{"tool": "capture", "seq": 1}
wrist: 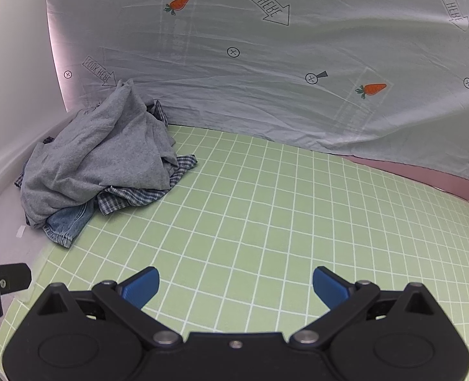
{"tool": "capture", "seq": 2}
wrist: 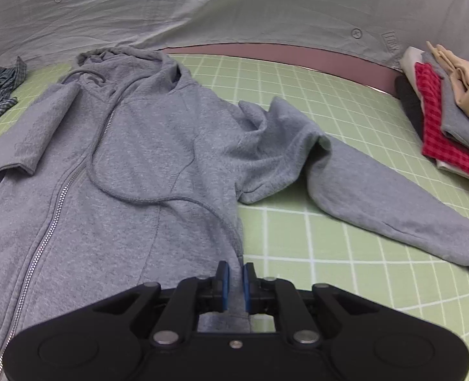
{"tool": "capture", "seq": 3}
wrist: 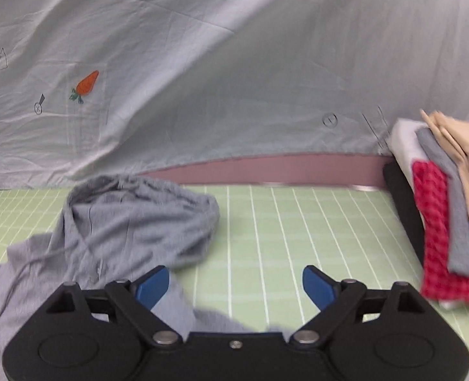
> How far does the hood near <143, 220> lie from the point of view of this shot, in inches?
approx. 11.5 in
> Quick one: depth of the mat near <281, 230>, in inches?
approx. 12.9 in
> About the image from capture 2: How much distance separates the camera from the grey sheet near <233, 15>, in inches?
approx. 16.4 in
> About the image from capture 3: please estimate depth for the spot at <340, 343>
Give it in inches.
approx. 1.9 in
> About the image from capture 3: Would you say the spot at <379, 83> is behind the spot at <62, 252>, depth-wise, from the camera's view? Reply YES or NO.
YES
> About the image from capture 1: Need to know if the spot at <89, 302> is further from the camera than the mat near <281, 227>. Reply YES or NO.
NO
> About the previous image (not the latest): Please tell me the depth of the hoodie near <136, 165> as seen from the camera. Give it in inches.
approx. 7.9 in
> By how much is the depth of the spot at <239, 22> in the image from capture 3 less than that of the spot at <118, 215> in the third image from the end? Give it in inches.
3.6 in
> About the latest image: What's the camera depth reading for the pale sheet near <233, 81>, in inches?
approx. 13.8 in
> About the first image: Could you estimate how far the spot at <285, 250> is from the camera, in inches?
approx. 13.0 in
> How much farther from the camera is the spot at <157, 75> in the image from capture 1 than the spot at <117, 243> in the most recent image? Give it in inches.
11.9 in
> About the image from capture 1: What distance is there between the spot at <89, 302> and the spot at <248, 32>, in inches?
approx. 21.5 in
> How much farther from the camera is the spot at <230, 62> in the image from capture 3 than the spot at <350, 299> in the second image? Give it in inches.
9.8 in
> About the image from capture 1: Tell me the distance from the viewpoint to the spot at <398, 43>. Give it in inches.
approx. 13.3 in
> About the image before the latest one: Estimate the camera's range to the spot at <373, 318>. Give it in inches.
approx. 2.2 in
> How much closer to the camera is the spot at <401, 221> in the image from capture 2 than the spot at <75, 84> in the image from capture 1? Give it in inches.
16.3 in
